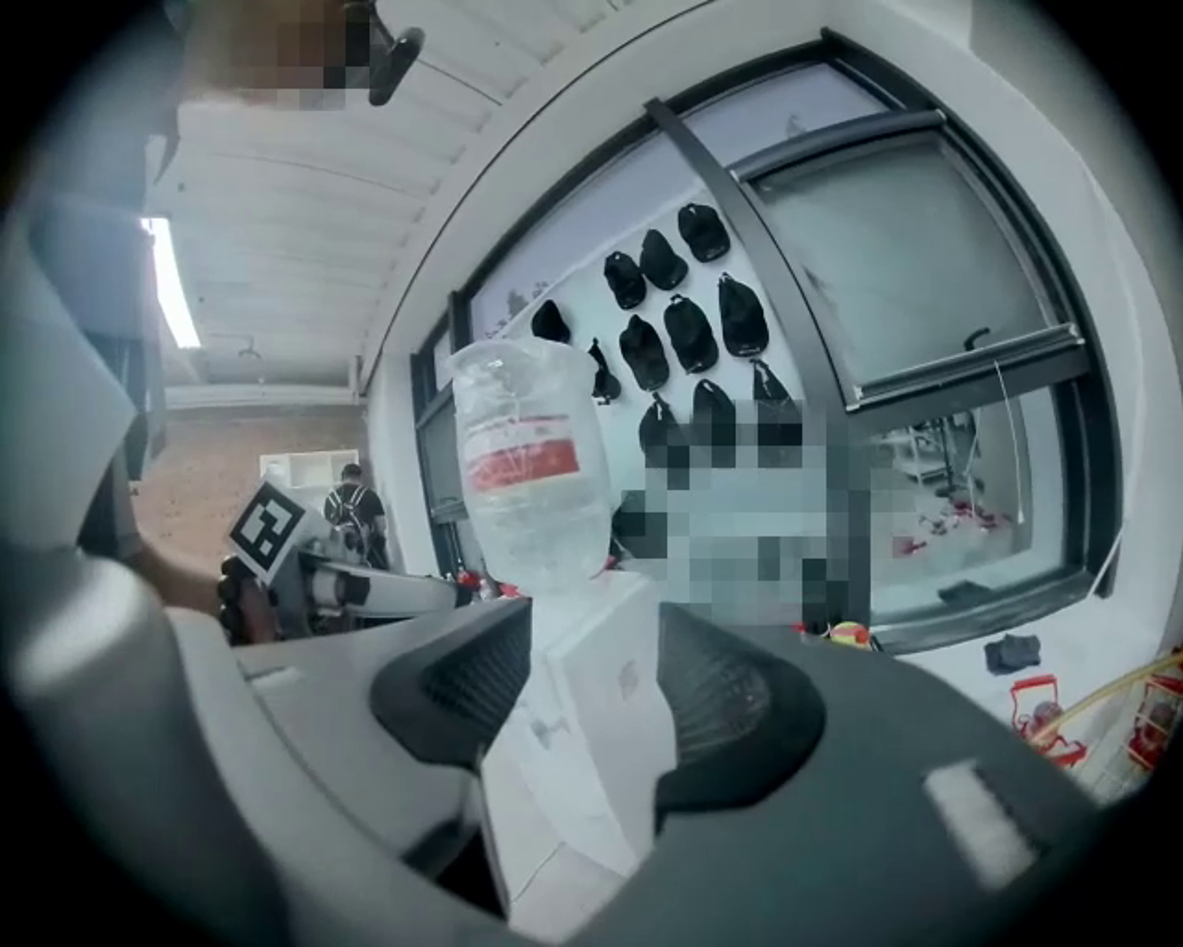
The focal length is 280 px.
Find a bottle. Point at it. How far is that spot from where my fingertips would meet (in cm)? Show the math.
Where the fingertips would meet: at (580, 601), depth ≈ 10.7 cm
Bottle: at (527, 430), depth ≈ 43.0 cm
Forward = object depth − fingertip depth = 43.0 − 10.7 = 32.3 cm
Right of the fingertips ≈ -10.4 cm
Down from the fingertips ≈ -11.7 cm
Total distance = √(forward² + right² + down²) = √(32.3² + (-10.4)² + (-11.7)²) = 35.9 cm
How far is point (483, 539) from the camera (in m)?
0.471
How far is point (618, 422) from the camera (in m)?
1.065
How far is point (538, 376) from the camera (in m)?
0.421
